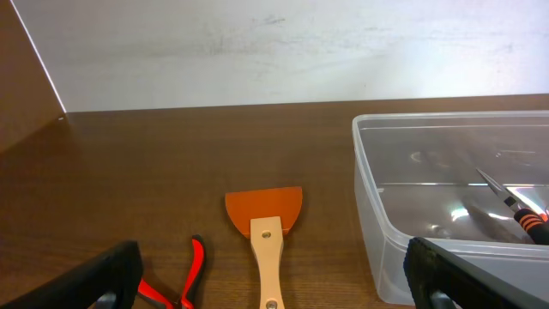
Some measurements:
In the camera picture, the vertical way to aim at the pliers @ [147, 292] is down.
Lining my fingers up with the pliers @ [147, 292] takes a sideways move of 11.6 cm to the left.
The container @ [425, 197] lies to the gripper's right.
The pliers @ [147, 292] lies ahead of the gripper tips, along the gripper axis, by 10.1 cm.
